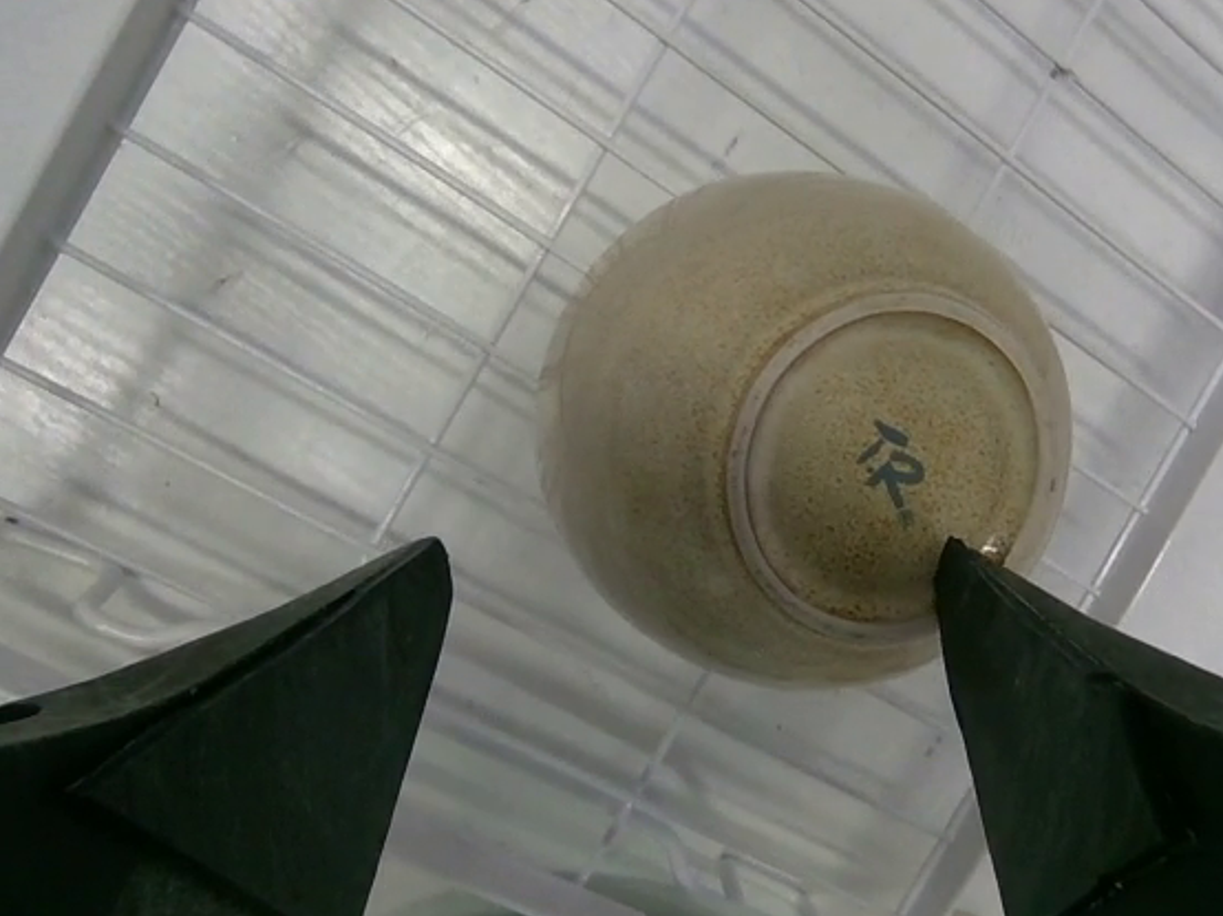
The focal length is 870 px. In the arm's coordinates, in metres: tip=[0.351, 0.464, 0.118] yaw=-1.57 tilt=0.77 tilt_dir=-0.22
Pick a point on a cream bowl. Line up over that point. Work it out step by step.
Cream bowl: pixel (791, 418)
Going straight down, the gripper lands at: (688, 564)
Gap right in the picture ≈ 0.015 m
Gap up in the picture ≈ 0.025 m
Picture right, in the arm's axes = (cos(yaw), sin(yaw)) = (cos(-1.57), sin(-1.57)) = (0.001, -1.000)
Picture up, in the arm's axes = (-sin(yaw), cos(yaw)) = (1.000, 0.001)
Move = gap right × picture right + gap up × picture up = 0.015 × (0.001, -1.000) + 0.025 × (1.000, 0.001) = (0.025, -0.015) m
New position = tip + move = (0.351, 0.464) + (0.025, -0.015) = (0.376, 0.449) m
Distance to move = √(0.025² + (-0.015)²) = 0.029 m
Lined up before moving (within 0.02 m)? 0.029 ≥ 0.02, so no
